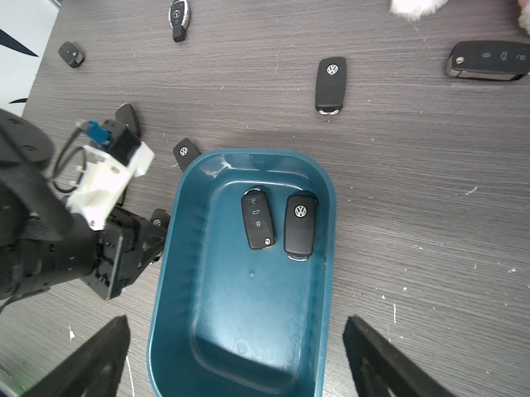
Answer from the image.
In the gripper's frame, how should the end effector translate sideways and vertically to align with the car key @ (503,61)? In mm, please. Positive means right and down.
257, -104
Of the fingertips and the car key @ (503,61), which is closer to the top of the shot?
the car key @ (503,61)
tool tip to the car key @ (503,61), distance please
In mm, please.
340
